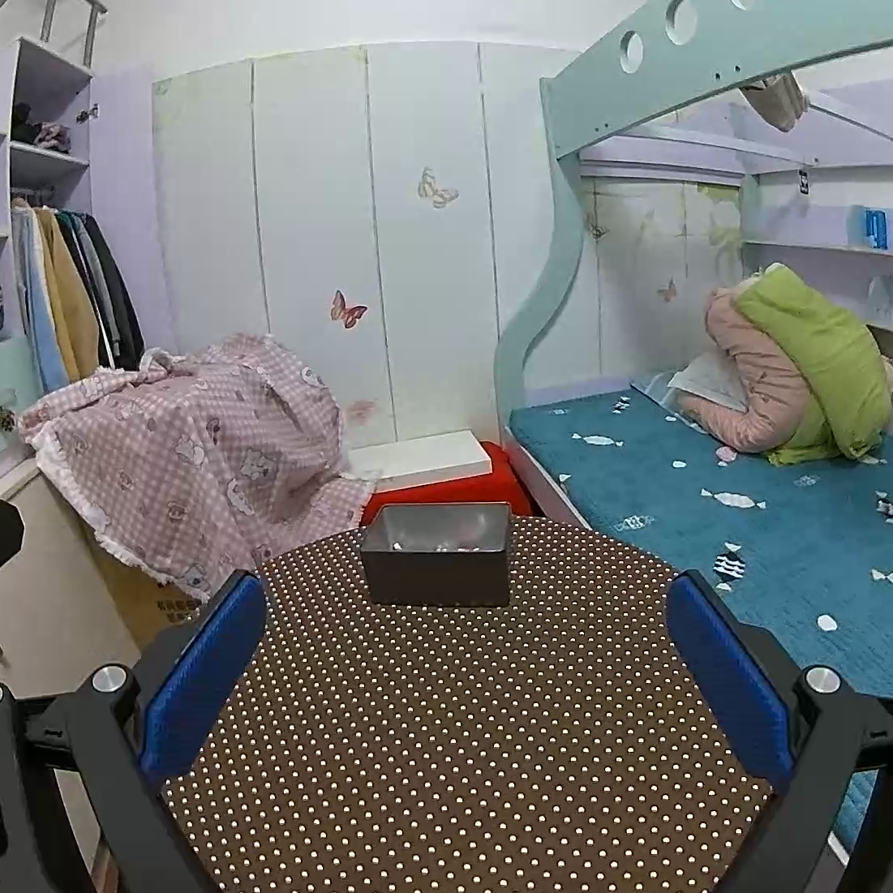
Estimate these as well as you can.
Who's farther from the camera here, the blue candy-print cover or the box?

the blue candy-print cover

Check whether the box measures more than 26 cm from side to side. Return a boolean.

false

